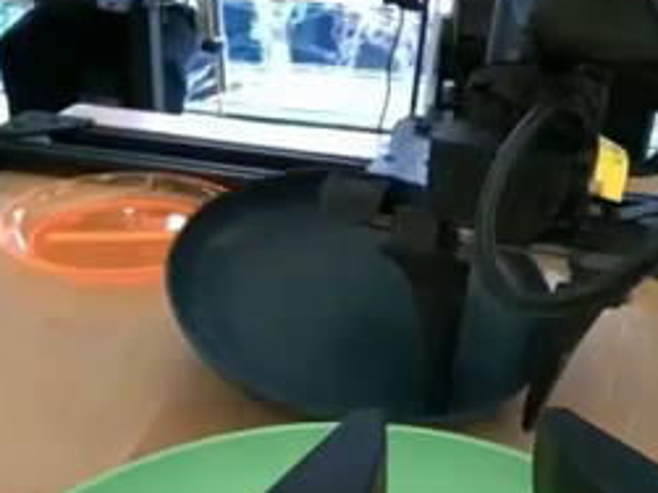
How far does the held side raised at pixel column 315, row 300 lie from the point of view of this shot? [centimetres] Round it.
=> The held side raised at pixel column 315, row 300 sits about 45 centimetres away.
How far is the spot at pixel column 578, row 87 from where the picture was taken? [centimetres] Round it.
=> Close to 31 centimetres.
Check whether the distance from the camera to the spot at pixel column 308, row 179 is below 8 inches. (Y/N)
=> N
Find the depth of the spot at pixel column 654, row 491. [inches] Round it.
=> Approximately 3 inches.
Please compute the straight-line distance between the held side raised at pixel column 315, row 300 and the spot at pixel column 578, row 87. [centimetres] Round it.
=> It's about 19 centimetres.
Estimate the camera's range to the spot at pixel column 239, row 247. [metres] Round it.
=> The camera is 0.46 metres from the spot at pixel column 239, row 247.
